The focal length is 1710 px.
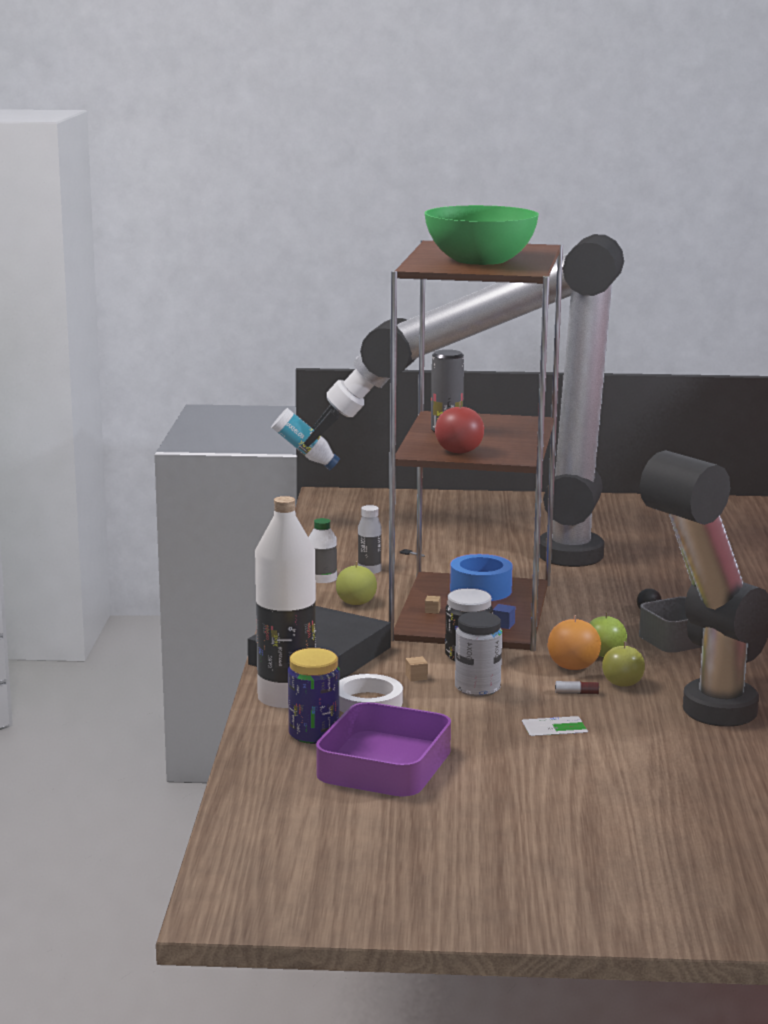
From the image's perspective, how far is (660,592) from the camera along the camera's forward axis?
301.7 cm

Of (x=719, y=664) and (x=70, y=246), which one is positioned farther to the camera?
(x=70, y=246)

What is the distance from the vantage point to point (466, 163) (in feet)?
15.752

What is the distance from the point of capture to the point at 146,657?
192.81 inches

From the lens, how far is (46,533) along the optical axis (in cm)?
474.5

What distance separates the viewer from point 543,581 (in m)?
3.035

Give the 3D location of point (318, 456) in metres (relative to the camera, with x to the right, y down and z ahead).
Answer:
(-0.124, -0.105, 3.257)

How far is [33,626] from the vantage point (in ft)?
15.858

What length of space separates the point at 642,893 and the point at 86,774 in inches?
94.27

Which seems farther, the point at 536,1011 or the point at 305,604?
the point at 536,1011

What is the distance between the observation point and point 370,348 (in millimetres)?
3158

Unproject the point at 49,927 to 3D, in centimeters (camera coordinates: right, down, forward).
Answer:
(-69.1, 85.8, 354.0)

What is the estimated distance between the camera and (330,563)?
304.5 cm

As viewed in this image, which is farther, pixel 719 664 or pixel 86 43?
pixel 86 43

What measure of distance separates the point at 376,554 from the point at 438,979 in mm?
895

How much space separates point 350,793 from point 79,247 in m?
2.748

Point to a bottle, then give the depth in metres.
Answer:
(299,437), 3.244 metres

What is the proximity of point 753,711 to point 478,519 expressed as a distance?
1003 millimetres
